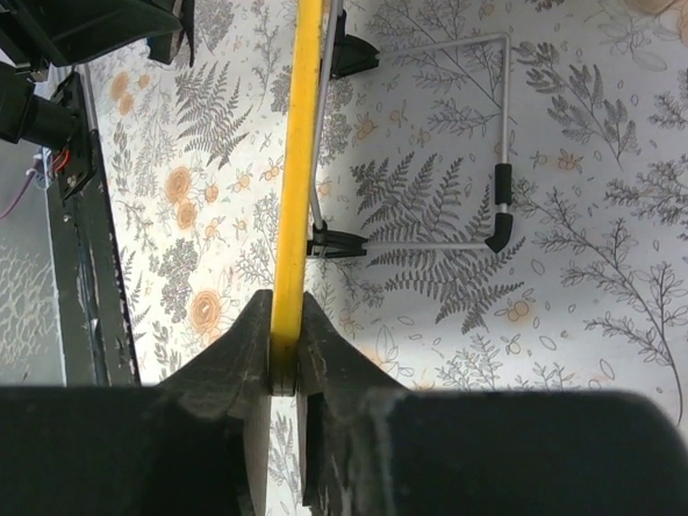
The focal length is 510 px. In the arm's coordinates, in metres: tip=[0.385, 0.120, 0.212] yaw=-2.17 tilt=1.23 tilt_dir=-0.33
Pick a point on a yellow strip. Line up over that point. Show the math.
Yellow strip: at (295, 195)
Where the gripper would land: (494, 339)
Gap right in the picture ≈ 0.030 m, after correcting for the viewing angle (in raw pixels, the point is left of the landing spot)
Gap up in the picture ≈ 0.017 m
Picture right, in the arm's axes = (cos(yaw), sin(yaw)) = (cos(-2.17), sin(-2.17)) = (-0.564, -0.826)
Picture up, in the arm's axes = (-sin(yaw), cos(yaw)) = (0.826, -0.564)
Move = gap right × picture right + gap up × picture up = 0.030 × (-0.564, -0.826) + 0.017 × (0.826, -0.564) = (-0.003, -0.034) m
Target = tip + move = (0.385, 0.120) + (-0.003, -0.034) = (0.382, 0.086) m
Length of the move = √((-0.003)² + (-0.034)²) = 0.034 m
Lined up already (within 0.02 m)? 0.034 ≥ 0.02, so no
